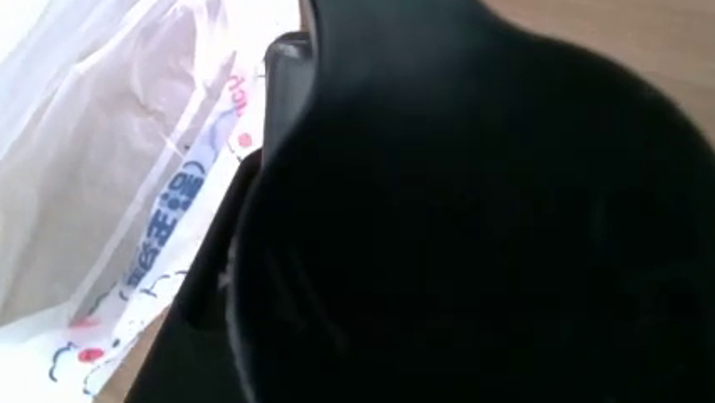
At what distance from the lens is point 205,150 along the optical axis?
40.8 cm

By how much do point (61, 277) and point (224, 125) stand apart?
16.4 cm

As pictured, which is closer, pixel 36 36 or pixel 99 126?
pixel 36 36

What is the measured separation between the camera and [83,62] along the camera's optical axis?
1.295 ft

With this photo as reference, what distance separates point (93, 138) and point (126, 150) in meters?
0.029

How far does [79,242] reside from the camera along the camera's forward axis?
39.3 cm

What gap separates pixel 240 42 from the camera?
412mm

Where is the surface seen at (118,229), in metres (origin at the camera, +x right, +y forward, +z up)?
(-0.178, 0.396, -0.021)

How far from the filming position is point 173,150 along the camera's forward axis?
0.415m

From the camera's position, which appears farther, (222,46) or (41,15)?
(222,46)

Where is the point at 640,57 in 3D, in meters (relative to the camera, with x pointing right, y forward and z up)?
(0.213, 0.428, 0.109)

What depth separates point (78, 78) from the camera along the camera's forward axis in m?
0.399

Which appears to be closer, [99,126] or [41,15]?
[41,15]

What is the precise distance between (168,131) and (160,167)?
0.029 m

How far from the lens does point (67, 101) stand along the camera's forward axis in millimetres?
401

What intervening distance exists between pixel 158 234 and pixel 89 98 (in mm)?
129

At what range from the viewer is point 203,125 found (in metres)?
0.418

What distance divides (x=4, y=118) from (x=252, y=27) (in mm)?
182

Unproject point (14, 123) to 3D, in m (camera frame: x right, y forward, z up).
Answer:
(-0.245, 0.371, 0.056)

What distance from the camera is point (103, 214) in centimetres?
40.0

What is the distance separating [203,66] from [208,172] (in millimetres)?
96
